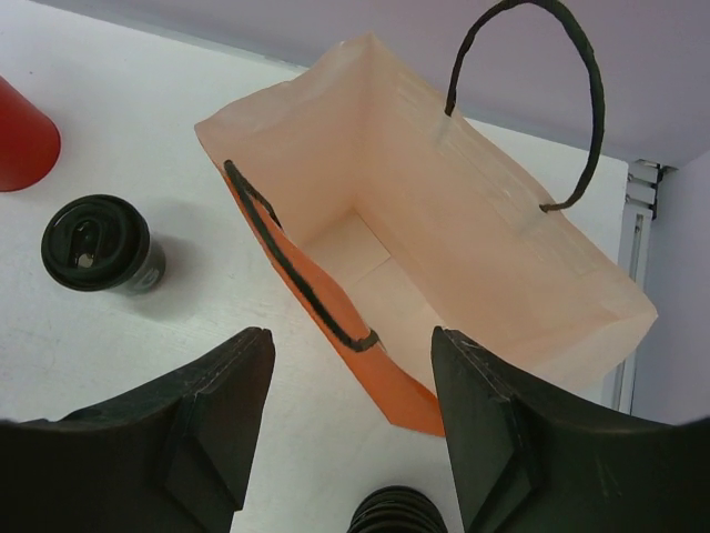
The real width of the black lid seen at (97, 238) is roughly 0.087 metres.
The distance from the camera to the black lid seen at (97, 238) is 0.370 metres.
